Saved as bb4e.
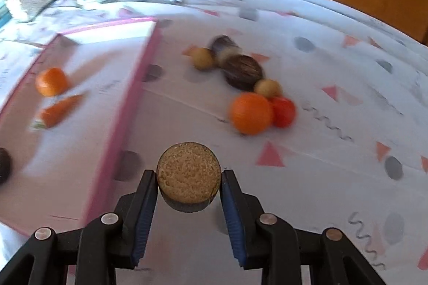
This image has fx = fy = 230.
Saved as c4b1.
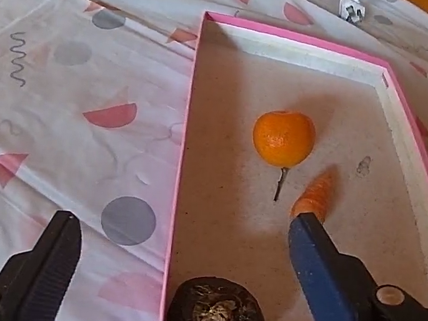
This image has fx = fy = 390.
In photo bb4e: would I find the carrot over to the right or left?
left
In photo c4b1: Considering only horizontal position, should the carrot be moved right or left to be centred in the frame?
left
